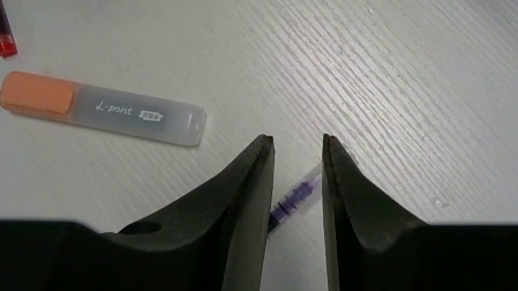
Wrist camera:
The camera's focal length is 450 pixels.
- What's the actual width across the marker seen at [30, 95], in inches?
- roughly 0.9 in
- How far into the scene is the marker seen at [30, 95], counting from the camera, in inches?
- 10.0 in.
